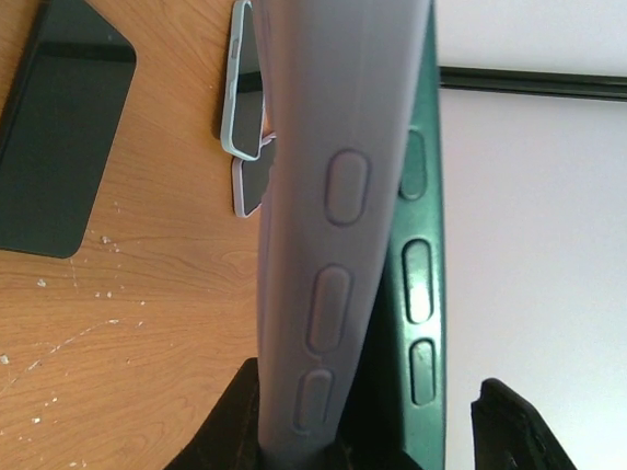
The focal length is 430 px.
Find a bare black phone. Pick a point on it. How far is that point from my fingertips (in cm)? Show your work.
Where the fingertips would meet: at (290, 383), depth ≈ 9.5 cm
Bare black phone: at (58, 126), depth ≈ 24.3 cm
Forward = object depth − fingertip depth = 24.3 − 9.5 = 14.8 cm
Right of the fingertips ≈ -13.1 cm
Down from the fingertips ≈ -9.2 cm
Straight-line distance = √(forward² + right² + down²) = √(14.8² + (-13.1)² + (-9.2)²) = 21.8 cm
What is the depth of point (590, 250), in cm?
68.0
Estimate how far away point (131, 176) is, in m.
0.322
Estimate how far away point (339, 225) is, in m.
0.042
